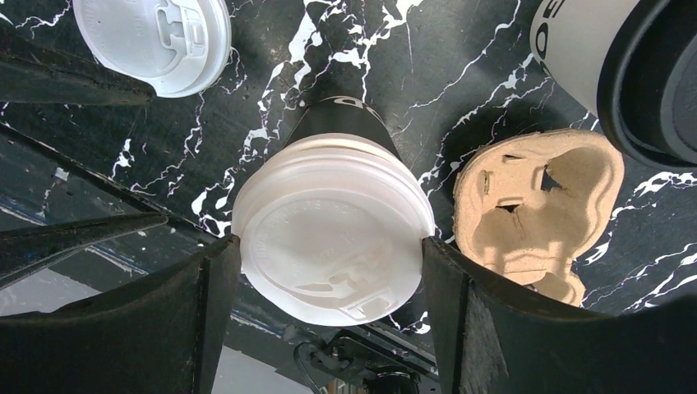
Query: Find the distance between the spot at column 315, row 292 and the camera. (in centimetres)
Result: 15.9 centimetres
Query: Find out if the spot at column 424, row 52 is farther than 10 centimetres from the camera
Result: Yes
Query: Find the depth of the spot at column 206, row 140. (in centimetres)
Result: 26.5 centimetres
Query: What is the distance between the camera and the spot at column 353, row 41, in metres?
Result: 0.226 metres
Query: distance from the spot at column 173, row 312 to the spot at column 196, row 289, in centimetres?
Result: 1.4 centimetres
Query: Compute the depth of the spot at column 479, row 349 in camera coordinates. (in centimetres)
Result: 8.6 centimetres
